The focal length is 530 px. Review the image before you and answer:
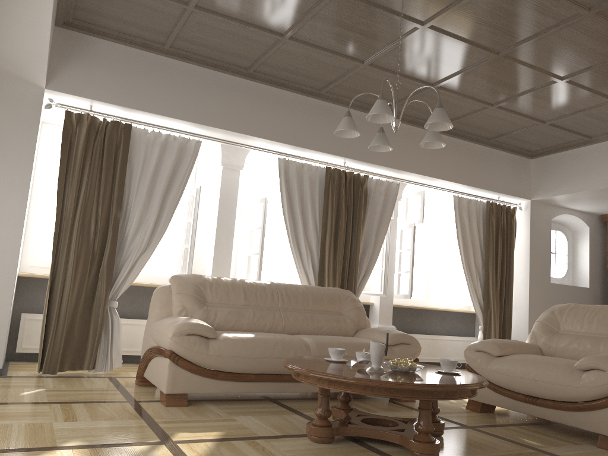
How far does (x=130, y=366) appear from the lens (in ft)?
16.6

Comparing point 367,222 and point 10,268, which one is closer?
point 10,268

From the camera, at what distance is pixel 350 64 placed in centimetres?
478

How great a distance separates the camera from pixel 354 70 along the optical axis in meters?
4.86

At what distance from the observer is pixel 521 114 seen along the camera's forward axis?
562 cm

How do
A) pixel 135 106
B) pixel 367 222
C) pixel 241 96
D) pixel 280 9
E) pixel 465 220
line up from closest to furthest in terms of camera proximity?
pixel 280 9 < pixel 135 106 < pixel 241 96 < pixel 367 222 < pixel 465 220

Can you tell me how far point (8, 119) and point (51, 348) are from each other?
73.4 inches

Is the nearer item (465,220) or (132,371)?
(132,371)

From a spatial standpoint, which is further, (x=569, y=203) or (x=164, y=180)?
(x=569, y=203)

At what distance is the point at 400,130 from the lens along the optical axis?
6019mm

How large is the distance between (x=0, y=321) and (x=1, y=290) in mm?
235

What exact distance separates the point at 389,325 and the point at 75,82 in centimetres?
426

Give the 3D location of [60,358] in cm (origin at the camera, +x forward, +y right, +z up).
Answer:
(432, -200, -107)

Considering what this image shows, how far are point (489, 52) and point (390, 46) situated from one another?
0.81 metres

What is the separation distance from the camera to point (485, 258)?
6620 millimetres

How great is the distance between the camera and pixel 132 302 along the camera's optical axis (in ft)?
17.6

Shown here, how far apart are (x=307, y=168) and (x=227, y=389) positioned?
270 centimetres

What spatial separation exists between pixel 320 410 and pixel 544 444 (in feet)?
4.71

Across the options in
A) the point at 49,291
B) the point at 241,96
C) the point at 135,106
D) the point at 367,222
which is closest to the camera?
the point at 49,291

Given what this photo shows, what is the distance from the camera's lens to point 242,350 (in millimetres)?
3636

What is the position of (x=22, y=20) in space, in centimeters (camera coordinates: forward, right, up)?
(321, -172, 127)

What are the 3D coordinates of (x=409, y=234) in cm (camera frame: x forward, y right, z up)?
(724, 145, -9)

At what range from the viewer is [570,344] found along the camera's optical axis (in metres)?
3.99
